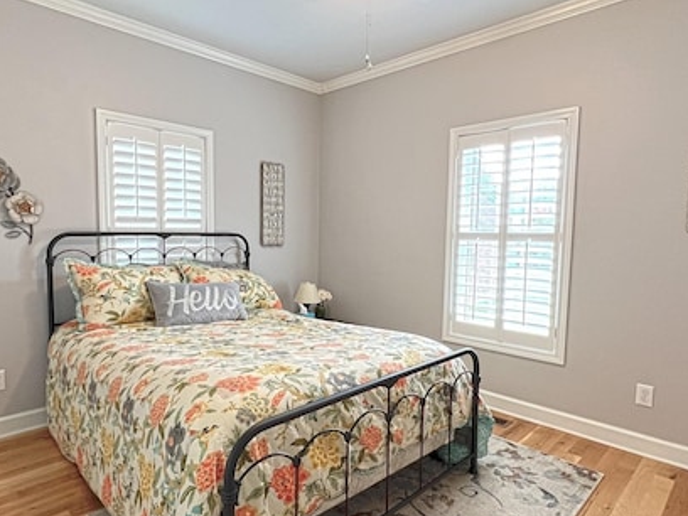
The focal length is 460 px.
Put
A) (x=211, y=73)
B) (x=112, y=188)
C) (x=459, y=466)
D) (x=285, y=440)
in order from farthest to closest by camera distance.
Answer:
(x=211, y=73), (x=112, y=188), (x=459, y=466), (x=285, y=440)

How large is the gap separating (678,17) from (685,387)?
78.6 inches

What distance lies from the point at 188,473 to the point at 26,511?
49.3 inches

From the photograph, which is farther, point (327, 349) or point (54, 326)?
point (54, 326)

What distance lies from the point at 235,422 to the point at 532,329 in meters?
2.39

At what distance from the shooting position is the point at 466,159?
11.3 feet

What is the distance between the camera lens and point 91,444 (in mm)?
1992

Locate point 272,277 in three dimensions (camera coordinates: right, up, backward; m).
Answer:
(-0.66, -0.18, -4.10)

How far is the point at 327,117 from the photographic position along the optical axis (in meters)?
4.38

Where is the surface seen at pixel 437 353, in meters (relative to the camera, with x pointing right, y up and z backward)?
(0.46, -0.48, -2.31)

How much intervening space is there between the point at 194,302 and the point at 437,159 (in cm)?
212

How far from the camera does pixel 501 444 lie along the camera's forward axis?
2817 mm

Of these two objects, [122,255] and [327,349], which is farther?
[122,255]

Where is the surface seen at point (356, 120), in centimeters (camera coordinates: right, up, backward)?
(10, 123, -414)

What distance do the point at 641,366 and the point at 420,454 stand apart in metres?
1.54

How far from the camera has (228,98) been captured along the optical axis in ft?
12.0

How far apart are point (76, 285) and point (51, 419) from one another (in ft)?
2.62

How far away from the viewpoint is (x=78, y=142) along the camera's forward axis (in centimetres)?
285

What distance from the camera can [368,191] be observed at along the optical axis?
407 cm

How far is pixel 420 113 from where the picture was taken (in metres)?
3.69

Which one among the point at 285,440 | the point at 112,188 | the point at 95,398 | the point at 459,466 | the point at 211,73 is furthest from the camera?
the point at 211,73

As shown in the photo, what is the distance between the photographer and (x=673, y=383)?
2659mm
